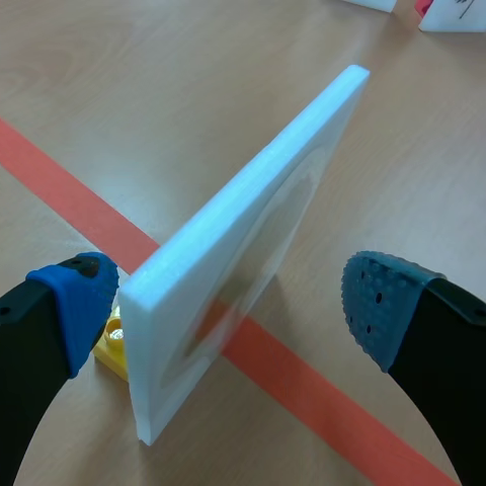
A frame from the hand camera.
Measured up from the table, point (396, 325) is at 60 mm.
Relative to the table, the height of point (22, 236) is 0 mm.
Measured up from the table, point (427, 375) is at 62 mm.
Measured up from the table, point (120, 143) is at 0 mm.
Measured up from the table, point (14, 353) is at 64 mm.
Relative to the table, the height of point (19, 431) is 50 mm.
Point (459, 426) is 65 mm above the table.
